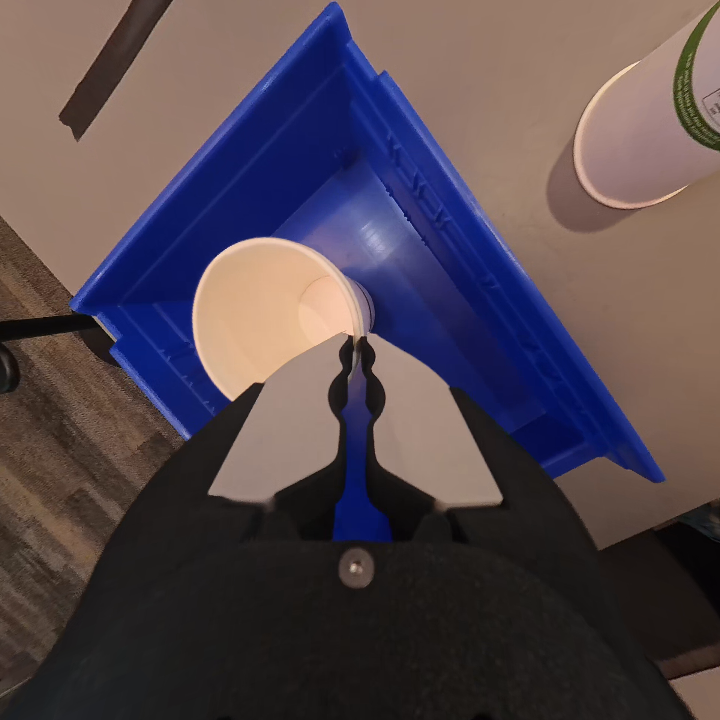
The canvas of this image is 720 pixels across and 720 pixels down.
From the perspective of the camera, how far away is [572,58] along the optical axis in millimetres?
202

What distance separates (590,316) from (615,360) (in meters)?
0.042

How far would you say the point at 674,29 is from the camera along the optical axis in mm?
191

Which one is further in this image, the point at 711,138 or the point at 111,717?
the point at 711,138

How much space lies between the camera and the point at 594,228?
22.3cm

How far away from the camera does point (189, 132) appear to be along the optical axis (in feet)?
0.808

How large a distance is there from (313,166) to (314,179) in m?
0.014

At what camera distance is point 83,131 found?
0.845 ft

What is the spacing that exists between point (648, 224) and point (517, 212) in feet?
0.298

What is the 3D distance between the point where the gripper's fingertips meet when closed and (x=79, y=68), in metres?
0.337

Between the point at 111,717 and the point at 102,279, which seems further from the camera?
the point at 102,279

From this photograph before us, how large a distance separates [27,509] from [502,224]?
226.0 cm

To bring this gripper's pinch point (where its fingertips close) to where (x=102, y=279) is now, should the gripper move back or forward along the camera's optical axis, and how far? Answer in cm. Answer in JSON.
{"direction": "forward", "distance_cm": 3.4}

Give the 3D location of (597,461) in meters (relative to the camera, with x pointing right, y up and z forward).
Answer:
(0.206, -0.088, 0.263)

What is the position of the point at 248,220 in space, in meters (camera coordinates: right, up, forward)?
(-0.080, 0.100, 0.217)

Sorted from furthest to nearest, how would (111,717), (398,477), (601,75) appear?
(601,75), (398,477), (111,717)

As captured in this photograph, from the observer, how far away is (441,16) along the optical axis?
0.206 metres

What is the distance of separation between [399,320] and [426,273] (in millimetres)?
44

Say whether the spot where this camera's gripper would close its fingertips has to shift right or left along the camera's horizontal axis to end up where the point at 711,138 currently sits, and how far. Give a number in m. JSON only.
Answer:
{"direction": "right", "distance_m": 0.168}

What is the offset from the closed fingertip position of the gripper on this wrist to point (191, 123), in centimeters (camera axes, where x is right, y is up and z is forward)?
(-13.6, 18.1, 10.1)

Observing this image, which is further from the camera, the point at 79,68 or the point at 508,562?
the point at 79,68

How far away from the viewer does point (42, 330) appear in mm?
814

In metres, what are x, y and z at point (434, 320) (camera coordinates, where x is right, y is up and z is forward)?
(0.062, 0.033, 0.252)

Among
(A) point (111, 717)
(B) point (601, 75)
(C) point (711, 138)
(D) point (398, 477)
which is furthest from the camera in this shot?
(B) point (601, 75)

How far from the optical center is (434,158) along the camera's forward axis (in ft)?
0.457

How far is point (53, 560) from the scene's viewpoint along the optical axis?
152.1 centimetres

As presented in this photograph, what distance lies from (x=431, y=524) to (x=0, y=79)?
1.517 feet
